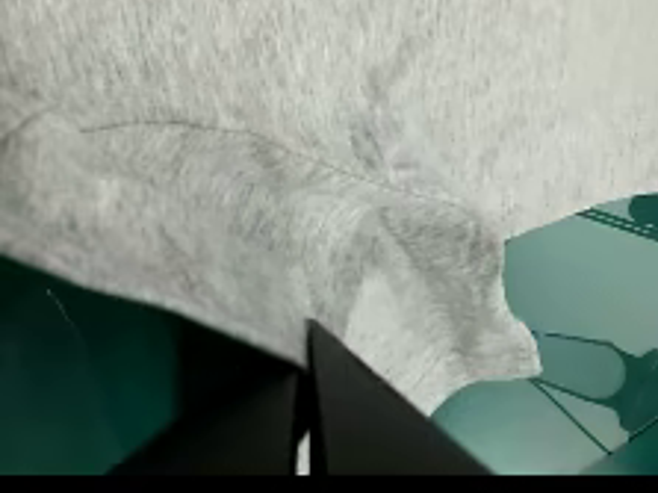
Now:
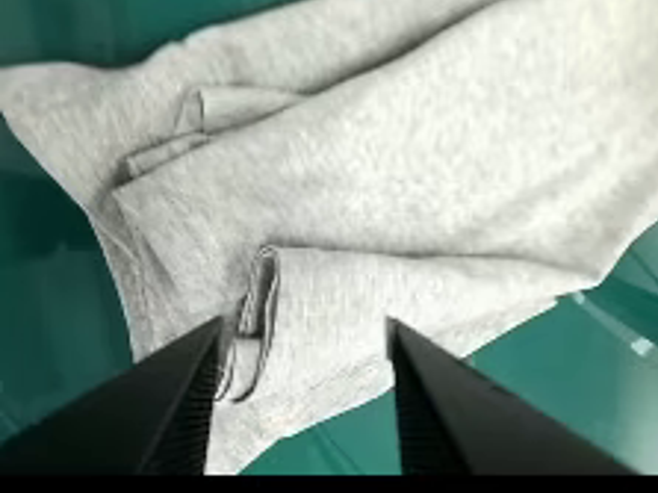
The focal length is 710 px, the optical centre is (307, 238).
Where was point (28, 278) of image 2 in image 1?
out of view
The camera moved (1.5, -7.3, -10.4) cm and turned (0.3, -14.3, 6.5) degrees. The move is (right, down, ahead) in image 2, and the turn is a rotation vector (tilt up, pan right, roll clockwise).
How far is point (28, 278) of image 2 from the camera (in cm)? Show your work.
In image 1: out of view, so can't triangulate
Depth ≈ 26.5 cm
